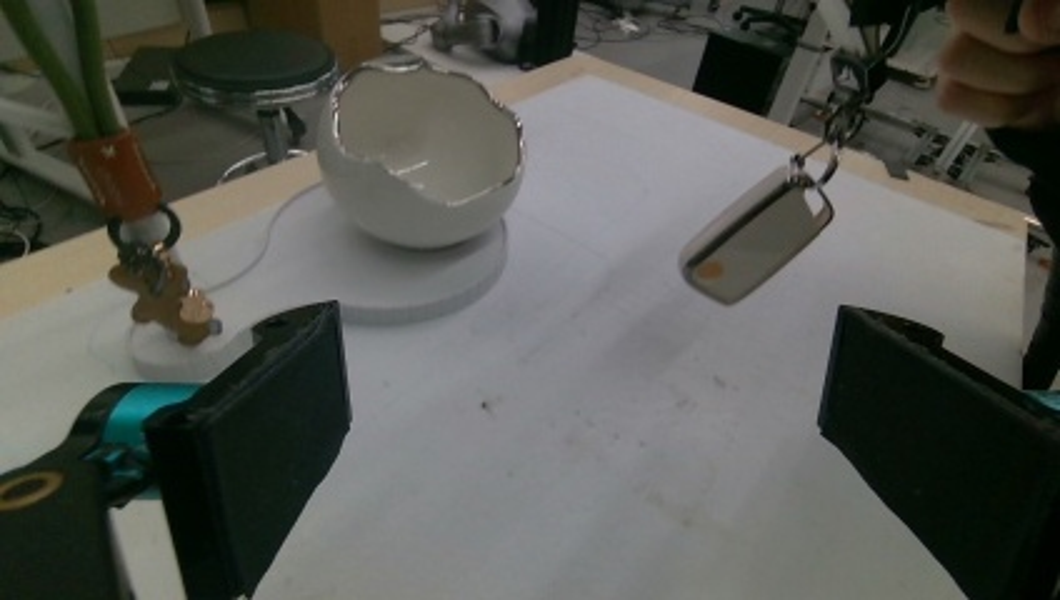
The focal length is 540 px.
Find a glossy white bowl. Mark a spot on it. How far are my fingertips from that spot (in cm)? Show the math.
Where the fingertips would meet: at (576, 335), depth ≈ 11.4 cm
Glossy white bowl: at (418, 133), depth ≈ 40.1 cm
Ahead = object depth − fingertip depth = 40.1 − 11.4 = 28.7 cm
Right of the fingertips ≈ -9.2 cm
Down from the fingertips ≈ -13.0 cm
Total distance = √(ahead² + right² + down²) = √(28.7² + (-9.2)² + (-13.0)²) = 32.8 cm
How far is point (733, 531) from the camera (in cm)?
26.4
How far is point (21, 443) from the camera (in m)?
0.26
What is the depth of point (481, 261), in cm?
37.8
